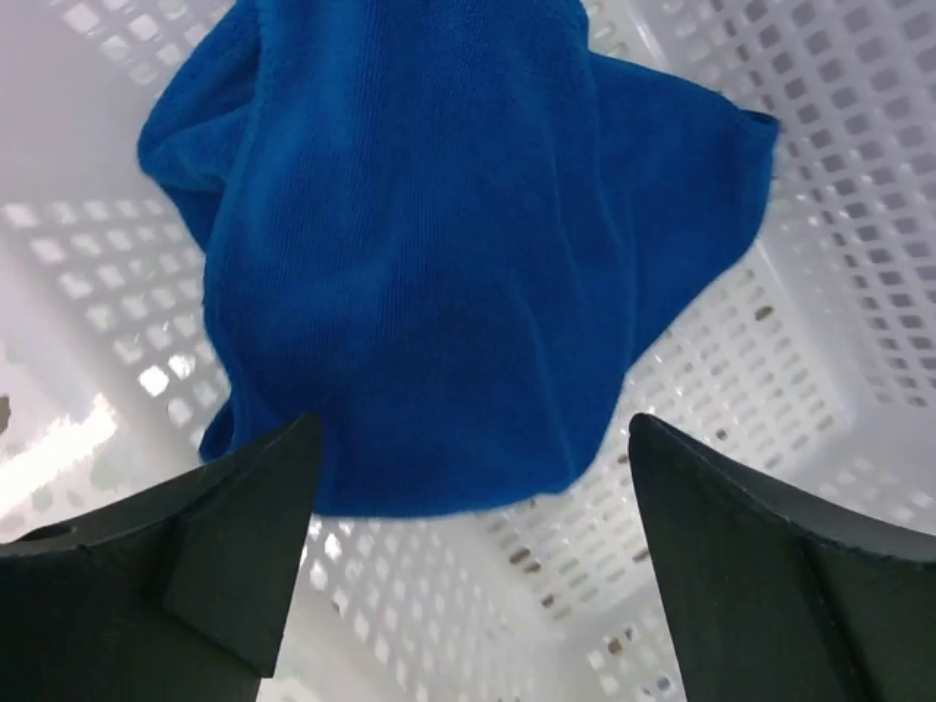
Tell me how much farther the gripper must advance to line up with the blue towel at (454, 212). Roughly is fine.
Estimated 7 centimetres.
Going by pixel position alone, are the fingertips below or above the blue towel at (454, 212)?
In the photo, the fingertips are below the blue towel at (454, 212).
